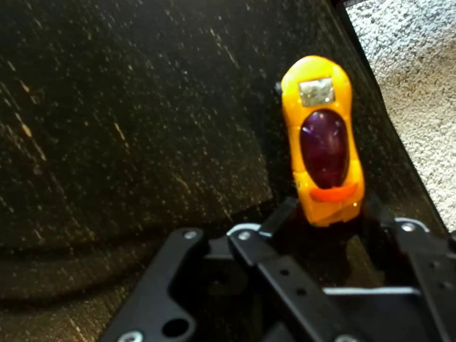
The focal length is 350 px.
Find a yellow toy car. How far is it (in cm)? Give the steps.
Location: (323, 142)
Endpoints: (311, 56), (333, 222)
Apparent span = √((333 - 311)² + (222 - 56)²) = 167 px
Actual span ≈ 7.1 cm
Depth = focal length × actual span / apparent span = 350 × 7.1 / 167 = 14.9 cm
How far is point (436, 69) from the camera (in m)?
0.674
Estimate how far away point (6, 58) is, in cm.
14.6
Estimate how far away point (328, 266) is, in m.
0.173
